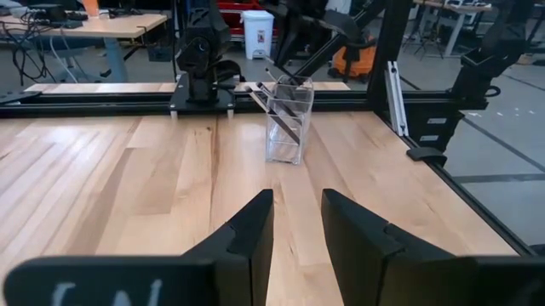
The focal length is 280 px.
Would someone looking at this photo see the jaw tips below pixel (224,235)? no
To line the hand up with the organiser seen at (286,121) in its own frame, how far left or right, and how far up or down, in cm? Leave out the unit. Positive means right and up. [0.6, -3.7]
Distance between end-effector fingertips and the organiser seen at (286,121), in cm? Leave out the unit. 31.2
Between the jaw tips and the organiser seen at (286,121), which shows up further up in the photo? the organiser seen at (286,121)
